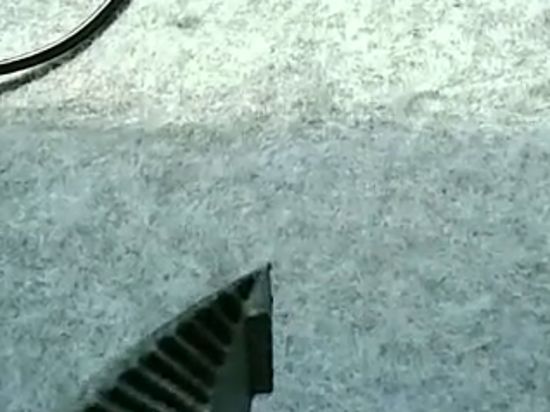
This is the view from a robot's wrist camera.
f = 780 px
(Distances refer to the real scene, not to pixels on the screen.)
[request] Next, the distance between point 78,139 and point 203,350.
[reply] 133 millimeters
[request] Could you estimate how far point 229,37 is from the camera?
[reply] 234 millimeters
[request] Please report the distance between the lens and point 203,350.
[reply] 111 millimeters
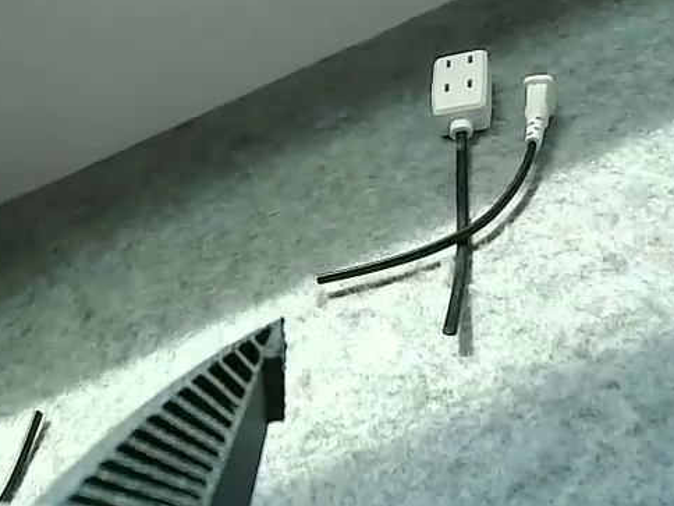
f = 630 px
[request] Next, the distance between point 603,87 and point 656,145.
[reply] 56 millimeters
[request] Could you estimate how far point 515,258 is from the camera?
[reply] 262 millimeters
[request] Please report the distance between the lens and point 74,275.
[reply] 354 millimeters
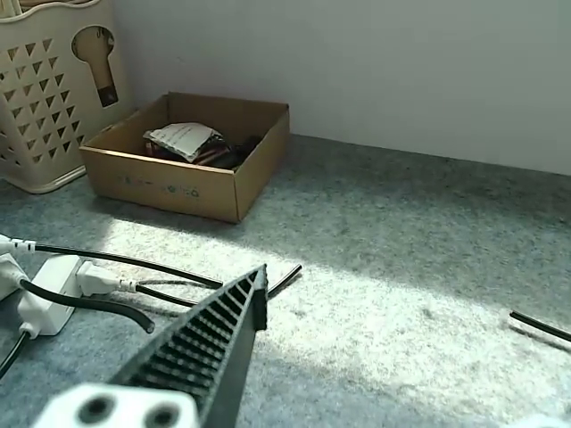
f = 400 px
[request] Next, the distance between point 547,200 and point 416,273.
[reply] 170 millimeters
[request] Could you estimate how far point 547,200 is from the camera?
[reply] 367 millimeters
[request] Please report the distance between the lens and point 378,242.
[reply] 321 millimeters
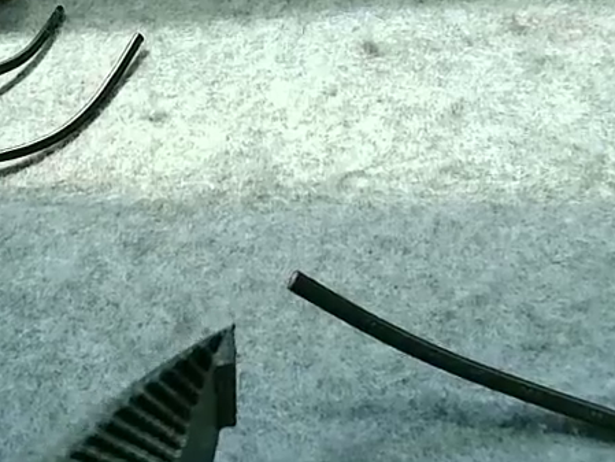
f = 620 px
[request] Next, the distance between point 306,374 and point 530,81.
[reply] 127 millimeters
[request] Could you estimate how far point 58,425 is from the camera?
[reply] 176 millimeters
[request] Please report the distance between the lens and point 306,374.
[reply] 176 millimeters
